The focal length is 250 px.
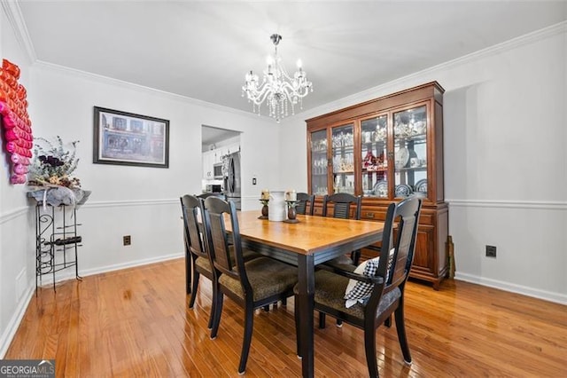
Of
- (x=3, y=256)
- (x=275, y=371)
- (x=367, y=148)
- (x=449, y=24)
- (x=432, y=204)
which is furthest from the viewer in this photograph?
(x=367, y=148)

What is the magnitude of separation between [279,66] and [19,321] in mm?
3195

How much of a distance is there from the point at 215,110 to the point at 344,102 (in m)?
2.06

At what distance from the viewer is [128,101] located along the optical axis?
3242mm

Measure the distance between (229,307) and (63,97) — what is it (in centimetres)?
295

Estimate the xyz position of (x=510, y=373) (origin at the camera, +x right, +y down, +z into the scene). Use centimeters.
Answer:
(126, 102, 138)

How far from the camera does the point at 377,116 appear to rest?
297 centimetres

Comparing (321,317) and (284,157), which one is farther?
(284,157)

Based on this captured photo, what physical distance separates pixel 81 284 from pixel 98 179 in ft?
3.94

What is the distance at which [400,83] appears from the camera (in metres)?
3.19

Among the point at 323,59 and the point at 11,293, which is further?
the point at 323,59

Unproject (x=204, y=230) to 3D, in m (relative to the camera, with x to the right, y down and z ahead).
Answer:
(-0.53, 0.28, 1.67)

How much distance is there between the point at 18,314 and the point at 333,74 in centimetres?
372

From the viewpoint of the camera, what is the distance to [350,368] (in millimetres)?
1418

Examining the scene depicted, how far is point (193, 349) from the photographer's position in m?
1.61

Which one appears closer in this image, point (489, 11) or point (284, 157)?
point (489, 11)

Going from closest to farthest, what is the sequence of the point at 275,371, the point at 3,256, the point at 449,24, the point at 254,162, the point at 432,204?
the point at 275,371, the point at 3,256, the point at 449,24, the point at 432,204, the point at 254,162

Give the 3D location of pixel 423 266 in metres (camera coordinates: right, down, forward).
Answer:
(1.45, 0.80, 2.57)

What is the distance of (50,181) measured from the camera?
7.97 ft

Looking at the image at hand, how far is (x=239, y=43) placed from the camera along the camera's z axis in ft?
7.68

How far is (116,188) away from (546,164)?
460 centimetres

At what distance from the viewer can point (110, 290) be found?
253 centimetres

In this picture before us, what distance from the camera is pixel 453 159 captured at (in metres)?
2.77
